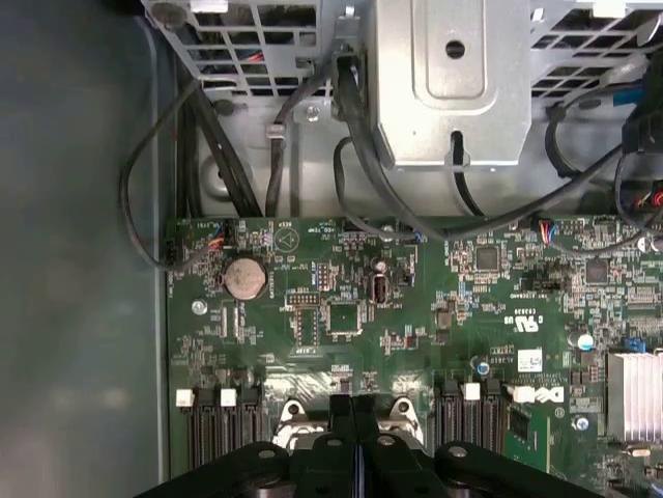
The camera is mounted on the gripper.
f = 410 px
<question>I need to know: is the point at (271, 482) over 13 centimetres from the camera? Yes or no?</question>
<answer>No</answer>
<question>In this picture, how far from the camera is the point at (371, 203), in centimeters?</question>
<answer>22.0 centimetres</answer>
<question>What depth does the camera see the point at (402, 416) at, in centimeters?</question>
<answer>20.6 centimetres</answer>
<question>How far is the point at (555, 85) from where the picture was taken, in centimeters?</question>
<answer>20.0 centimetres</answer>
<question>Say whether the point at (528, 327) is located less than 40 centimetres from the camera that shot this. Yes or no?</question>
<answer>Yes</answer>
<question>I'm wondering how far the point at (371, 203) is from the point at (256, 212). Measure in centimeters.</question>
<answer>6.1 centimetres</answer>
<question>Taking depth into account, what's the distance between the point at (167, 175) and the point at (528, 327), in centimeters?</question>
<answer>20.1 centimetres</answer>
